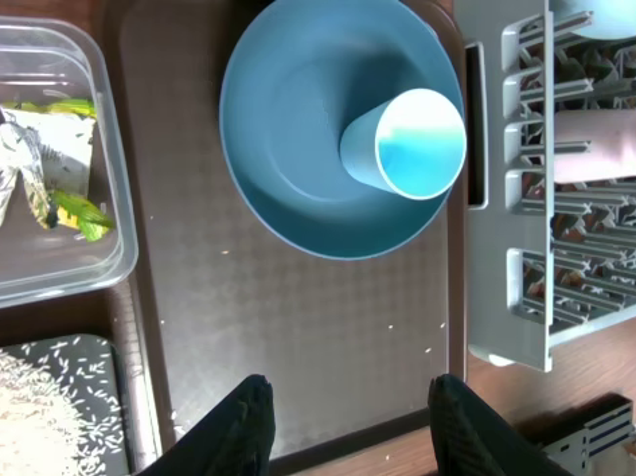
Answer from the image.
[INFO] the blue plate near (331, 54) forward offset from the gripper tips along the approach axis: 31.7 cm
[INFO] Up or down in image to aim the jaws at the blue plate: Up
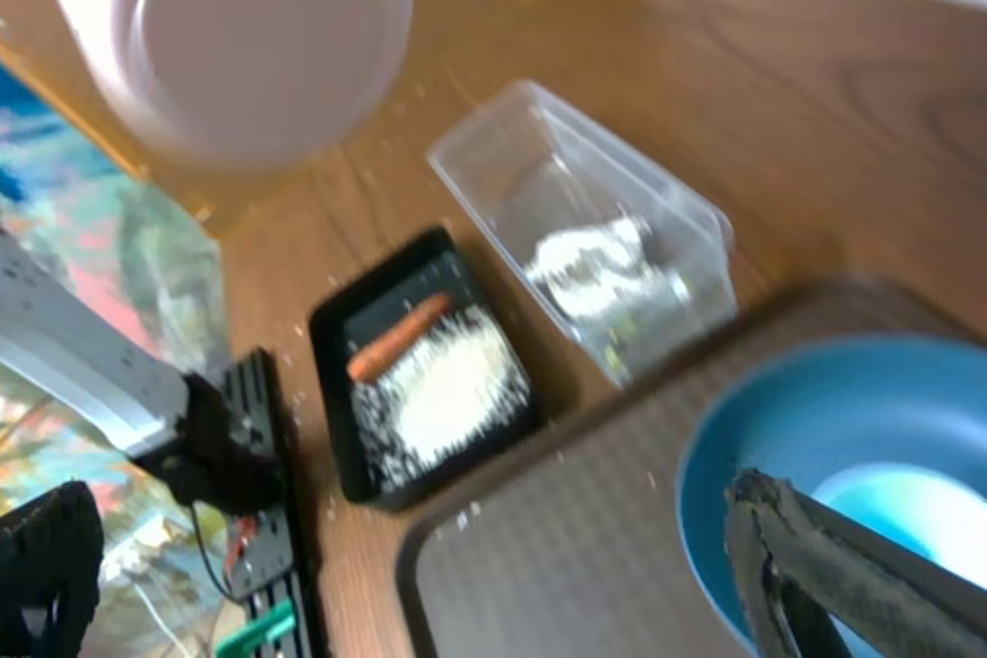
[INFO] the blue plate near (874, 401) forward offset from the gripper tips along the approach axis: 25.2 cm
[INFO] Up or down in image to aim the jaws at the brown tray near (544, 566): Down
